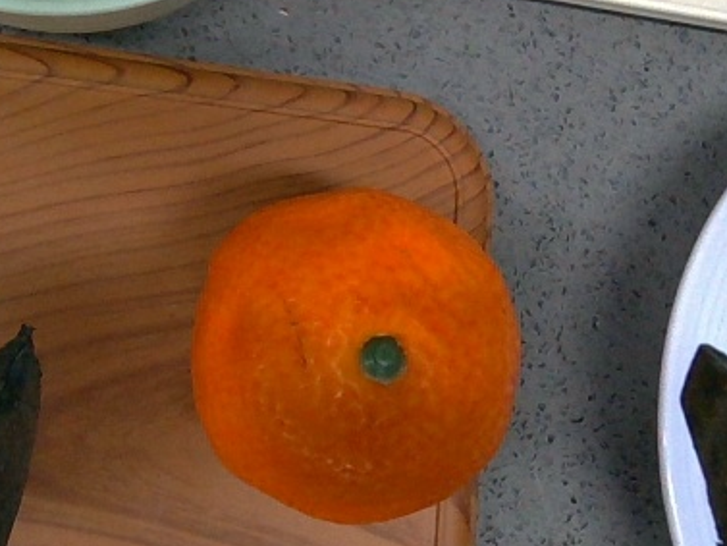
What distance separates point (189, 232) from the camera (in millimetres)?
211

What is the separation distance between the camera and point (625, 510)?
246 millimetres

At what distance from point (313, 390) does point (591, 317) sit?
0.436ft

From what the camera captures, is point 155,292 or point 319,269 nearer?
point 319,269

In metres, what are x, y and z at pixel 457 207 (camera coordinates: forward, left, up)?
(0.230, -0.027, 0.019)

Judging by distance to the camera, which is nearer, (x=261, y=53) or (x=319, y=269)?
(x=319, y=269)

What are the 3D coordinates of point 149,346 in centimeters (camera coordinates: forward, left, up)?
(20.6, 5.8, -2.0)

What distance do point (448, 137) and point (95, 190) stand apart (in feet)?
0.341

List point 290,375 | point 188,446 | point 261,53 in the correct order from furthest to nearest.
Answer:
point 261,53
point 188,446
point 290,375

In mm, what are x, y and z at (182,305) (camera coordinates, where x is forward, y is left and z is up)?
(209, 50, -9)

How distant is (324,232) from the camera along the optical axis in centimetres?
15.7

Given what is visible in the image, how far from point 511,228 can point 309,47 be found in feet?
0.279

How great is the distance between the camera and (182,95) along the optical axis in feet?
0.698

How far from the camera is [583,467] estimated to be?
0.244m

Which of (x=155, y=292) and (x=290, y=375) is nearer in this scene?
(x=290, y=375)

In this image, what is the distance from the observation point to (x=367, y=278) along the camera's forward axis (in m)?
0.152

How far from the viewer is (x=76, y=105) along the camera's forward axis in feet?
0.672

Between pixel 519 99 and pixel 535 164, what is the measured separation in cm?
2.2

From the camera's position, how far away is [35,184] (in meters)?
0.201

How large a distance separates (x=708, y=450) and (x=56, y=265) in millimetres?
162

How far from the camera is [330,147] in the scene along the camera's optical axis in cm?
22.4

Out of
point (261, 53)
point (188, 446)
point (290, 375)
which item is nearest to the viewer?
point (290, 375)
